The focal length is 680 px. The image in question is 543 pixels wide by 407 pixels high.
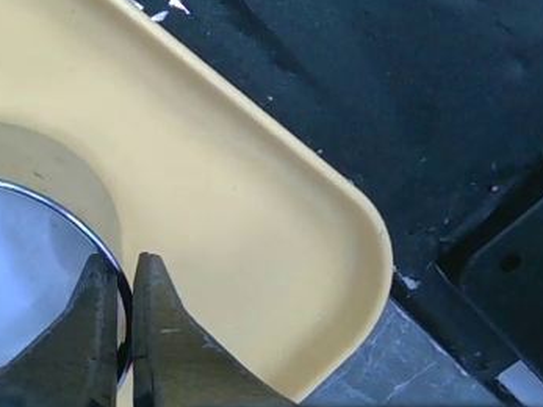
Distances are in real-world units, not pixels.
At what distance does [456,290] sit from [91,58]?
125mm

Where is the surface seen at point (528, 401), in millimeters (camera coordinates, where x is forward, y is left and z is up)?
(239, -80, -64)

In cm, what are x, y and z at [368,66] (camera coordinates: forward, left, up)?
(17.0, -2.2, 3.3)

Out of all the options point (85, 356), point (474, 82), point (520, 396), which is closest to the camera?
point (85, 356)

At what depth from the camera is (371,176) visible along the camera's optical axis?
18.5 centimetres

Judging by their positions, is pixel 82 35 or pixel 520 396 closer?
pixel 82 35

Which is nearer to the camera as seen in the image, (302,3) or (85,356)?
(85,356)

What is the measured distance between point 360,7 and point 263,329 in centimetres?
9.0

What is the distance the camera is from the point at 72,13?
0.466 ft

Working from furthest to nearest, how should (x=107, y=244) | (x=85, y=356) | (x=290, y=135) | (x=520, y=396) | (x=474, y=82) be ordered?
(x=520, y=396) → (x=474, y=82) → (x=290, y=135) → (x=107, y=244) → (x=85, y=356)

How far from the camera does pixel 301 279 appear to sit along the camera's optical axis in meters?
0.191

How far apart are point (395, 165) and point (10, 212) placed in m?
0.099

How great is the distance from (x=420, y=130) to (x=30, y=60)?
0.099 meters

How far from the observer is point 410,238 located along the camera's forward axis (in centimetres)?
19.7

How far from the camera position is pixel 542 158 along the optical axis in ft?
0.642

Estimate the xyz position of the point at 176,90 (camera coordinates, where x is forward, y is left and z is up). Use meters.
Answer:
(0.156, 0.023, 0.026)

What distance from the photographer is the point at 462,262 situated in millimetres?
199

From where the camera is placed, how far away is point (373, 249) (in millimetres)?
181

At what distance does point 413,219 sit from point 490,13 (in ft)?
0.185

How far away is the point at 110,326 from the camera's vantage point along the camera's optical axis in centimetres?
10.1

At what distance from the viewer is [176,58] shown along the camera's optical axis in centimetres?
14.8

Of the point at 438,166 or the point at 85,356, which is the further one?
the point at 438,166

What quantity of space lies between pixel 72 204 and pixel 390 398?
13.4 centimetres
